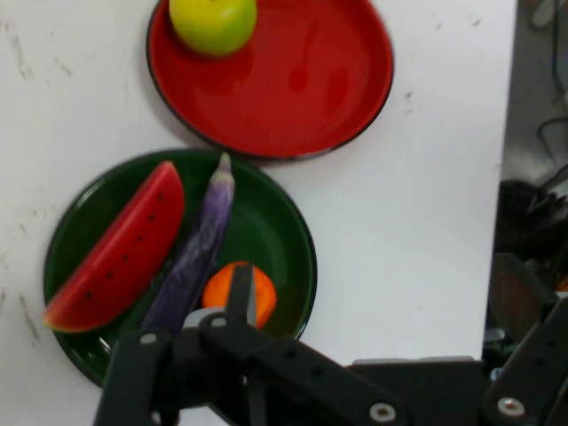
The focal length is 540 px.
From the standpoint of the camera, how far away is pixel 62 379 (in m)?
0.44

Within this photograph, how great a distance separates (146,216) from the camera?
42.7 cm

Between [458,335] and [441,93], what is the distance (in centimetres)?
25.7

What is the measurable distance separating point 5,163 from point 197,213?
7.35 inches

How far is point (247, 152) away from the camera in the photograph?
0.49 metres

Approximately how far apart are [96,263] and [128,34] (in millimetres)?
270

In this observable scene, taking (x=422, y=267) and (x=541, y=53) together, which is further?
(x=541, y=53)

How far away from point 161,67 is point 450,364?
46.9cm

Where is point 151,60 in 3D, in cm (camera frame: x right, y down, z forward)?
(-12.7, -14.5, 51.5)

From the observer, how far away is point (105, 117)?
52.1 cm

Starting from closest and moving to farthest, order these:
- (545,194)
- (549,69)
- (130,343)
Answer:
1. (130,343)
2. (545,194)
3. (549,69)

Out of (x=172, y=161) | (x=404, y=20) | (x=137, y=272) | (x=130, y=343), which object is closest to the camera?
(x=130, y=343)

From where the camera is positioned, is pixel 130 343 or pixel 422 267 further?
pixel 422 267

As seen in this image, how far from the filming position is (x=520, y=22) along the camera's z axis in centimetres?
139.4

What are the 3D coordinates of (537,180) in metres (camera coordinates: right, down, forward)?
(0.583, -0.073, 1.251)

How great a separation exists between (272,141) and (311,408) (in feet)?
1.45

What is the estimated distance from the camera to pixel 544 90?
133.5cm

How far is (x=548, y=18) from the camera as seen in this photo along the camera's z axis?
1369mm

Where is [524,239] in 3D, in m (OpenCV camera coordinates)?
(0.425, 0.048, 0.958)

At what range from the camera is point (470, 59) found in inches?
23.77

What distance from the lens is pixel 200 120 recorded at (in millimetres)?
515

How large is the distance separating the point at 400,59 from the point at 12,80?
39.7 cm

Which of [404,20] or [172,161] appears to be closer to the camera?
[172,161]
